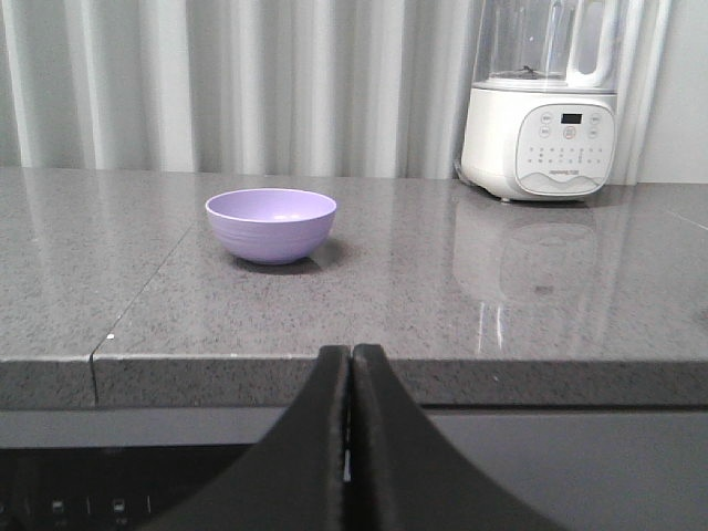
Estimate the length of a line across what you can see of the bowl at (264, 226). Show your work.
Physical size ≈ 11.7 cm
Opposite edges: (211, 226), (331, 226)
Size in pixels = 331 − 211 = 120 px
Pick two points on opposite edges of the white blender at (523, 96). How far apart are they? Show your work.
Physical size ≈ 21.0 cm
Opposite edges: (471, 92), (615, 104)
Size in pixels = √((615 − 471)² + (104 − 92)²) = 144 px
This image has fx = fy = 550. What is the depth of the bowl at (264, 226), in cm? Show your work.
Distance from the camera = focal length × physical size ÷ size in pixels = 550 × 11.7 ÷ 120 = 53.6 cm
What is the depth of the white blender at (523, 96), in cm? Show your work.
Distance from the camera = focal length × physical size ÷ size in pixels = 550 × 21.0 ÷ 144 = 80.2 cm
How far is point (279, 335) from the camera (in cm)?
42.4
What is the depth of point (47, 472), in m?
0.43
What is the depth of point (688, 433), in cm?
44.3
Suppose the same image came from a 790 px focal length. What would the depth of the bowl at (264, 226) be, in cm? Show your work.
Distance from the camera = focal length × physical size ÷ size in pixels = 790 × 11.7 ÷ 120 = 77.0 cm
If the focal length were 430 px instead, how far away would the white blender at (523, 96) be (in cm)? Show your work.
Distance from the camera = focal length × physical size ÷ size in pixels = 430 × 21.0 ÷ 144 = 62.7 cm
